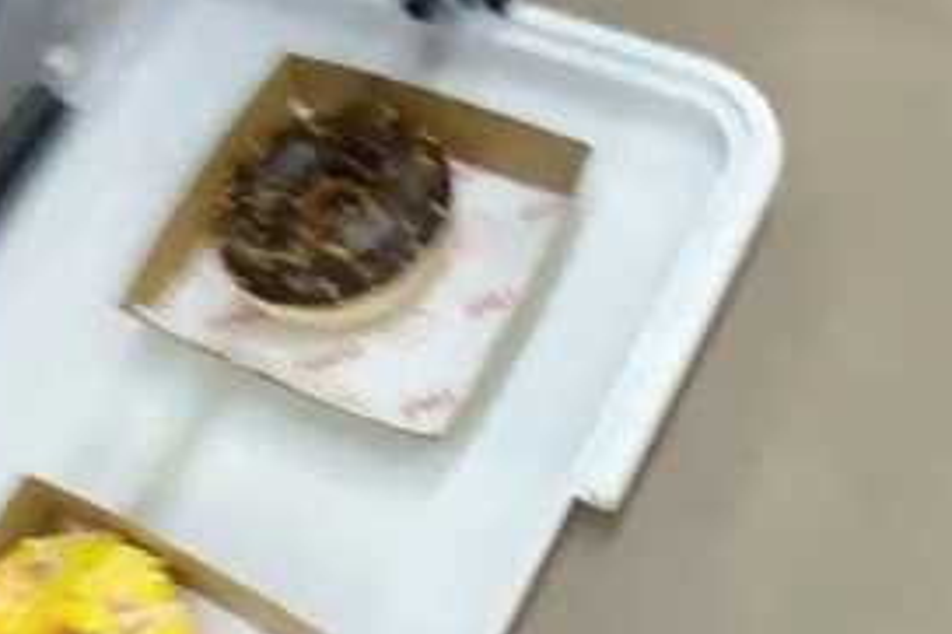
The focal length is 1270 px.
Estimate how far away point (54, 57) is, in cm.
31.1
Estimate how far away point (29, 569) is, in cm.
42.6
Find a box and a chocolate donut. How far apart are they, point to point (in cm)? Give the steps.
Box: pixel (407, 369), depth ≈ 46.5 cm
Chocolate donut: pixel (337, 208), depth ≈ 45.3 cm
Difference in the image plane ≈ 6.4 cm
Depth difference = 46.5 - 45.3 = 1.2 cm
Straight-line distance = sqrt(difference in the image plane^2 + depth difference^2) = sqrt(6.4^2 + 1.2^2) = 6.5 cm
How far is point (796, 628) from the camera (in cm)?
41.9
